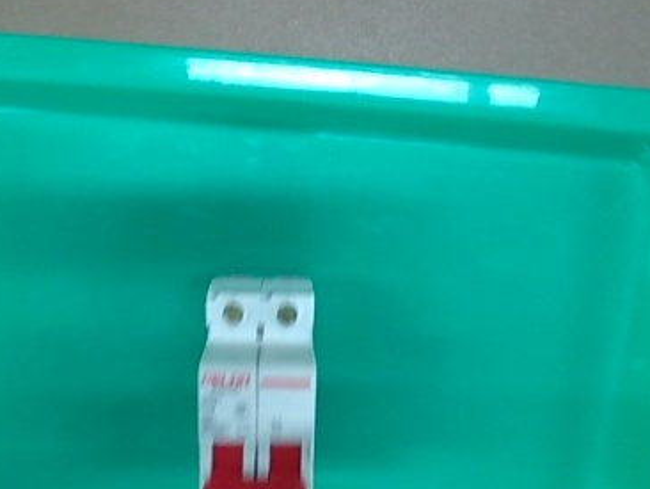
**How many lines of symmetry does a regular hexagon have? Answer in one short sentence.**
A regular hexagon has six lines of symmetry.

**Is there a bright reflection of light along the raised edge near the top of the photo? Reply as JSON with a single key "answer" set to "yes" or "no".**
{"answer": "yes"}

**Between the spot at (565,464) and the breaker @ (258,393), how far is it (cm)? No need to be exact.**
about 15 cm

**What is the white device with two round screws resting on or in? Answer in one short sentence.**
It is in a green plastic tray.

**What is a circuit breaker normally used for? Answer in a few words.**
Cutting off power during electrical faults

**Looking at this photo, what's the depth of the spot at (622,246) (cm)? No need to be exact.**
about 27 cm

